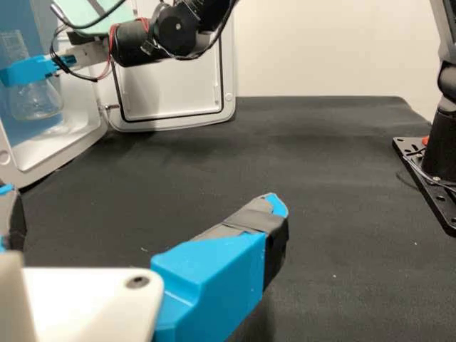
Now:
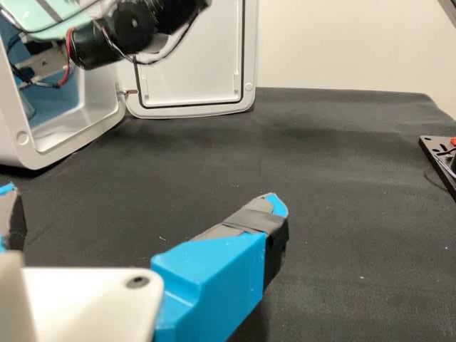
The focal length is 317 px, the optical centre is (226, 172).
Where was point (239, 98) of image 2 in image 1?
[219, 109]
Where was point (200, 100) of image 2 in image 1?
[182, 111]
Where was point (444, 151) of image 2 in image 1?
[415, 151]
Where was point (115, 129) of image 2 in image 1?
[98, 144]
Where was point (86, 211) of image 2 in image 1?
[70, 228]
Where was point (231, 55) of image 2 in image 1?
[209, 67]
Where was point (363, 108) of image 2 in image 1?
[339, 113]
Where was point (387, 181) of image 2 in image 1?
[362, 182]
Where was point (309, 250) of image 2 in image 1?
[288, 253]
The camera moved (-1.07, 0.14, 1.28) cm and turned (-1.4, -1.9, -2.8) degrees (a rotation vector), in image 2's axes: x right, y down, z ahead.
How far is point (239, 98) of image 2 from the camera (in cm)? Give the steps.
Match in image 1: (219, 109)
Lens distortion: small
Without the rotation = (219, 109) rotated by (1.4, 1.9, 2.8) degrees = (233, 101)
Shift in x = 233 - 239 = -6 px, too small to triangulate
Depth: about 66.3 cm
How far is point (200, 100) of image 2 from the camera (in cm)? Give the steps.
Match in image 1: (182, 111)
Lens distortion: small
Without the rotation = (182, 111) rotated by (1.4, 1.9, 2.8) degrees = (196, 101)
Shift in x = 196 - 200 = -4 px, too small to triangulate
Depth: about 65.2 cm
